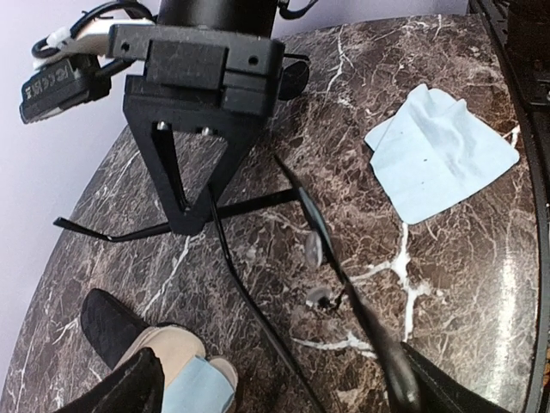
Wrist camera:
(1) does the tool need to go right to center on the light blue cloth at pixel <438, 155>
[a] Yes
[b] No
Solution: a
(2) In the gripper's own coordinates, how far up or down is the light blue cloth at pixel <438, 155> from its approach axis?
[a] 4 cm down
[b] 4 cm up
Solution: b
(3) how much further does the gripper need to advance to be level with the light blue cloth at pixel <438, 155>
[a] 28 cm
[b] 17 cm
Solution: b
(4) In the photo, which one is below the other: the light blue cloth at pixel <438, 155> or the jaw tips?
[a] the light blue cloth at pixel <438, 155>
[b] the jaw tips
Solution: b
